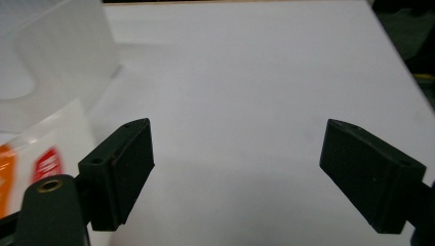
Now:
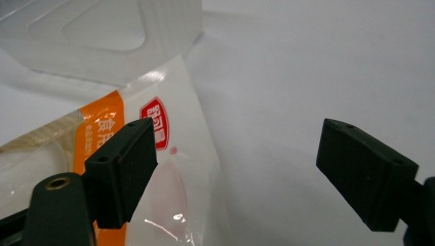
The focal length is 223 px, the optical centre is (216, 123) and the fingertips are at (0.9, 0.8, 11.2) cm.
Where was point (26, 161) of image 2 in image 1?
out of view
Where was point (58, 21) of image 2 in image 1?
out of view
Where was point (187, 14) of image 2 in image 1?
[94, 51]
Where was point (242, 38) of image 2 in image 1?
[160, 68]
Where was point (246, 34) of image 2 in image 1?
[164, 63]
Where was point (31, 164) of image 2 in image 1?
out of view
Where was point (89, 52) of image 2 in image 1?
out of view
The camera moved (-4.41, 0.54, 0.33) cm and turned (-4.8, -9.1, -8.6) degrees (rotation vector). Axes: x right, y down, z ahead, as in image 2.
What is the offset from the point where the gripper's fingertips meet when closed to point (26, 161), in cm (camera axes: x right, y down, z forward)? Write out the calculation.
Match in image 1: out of view, so can't triangulate
Estimated depth ≈ 18.5 cm
Right of the camera ≈ -16.0 cm
Down from the camera ≈ 3.2 cm
Offset = (right, down, depth) − fingertips = (-16.0, 3.2, 18.5) − (0.9, 0.8, 11.2) = (-16.9, 2.4, 7.3) cm
If I closed now, would that point be between the fingertips? no
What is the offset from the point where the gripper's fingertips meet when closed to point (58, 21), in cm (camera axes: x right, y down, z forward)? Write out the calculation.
Match in image 1: out of view, so can't triangulate
Estimated depth ≈ 23.2 cm
Right of the camera ≈ -16.6 cm
Down from the camera ≈ -10.8 cm
Offset = (right, down, depth) − fingertips = (-16.6, -10.8, 23.2) − (0.9, 0.8, 11.2) = (-17.5, -11.6, 12.0) cm
If I closed now, would that point be between the fingertips? no
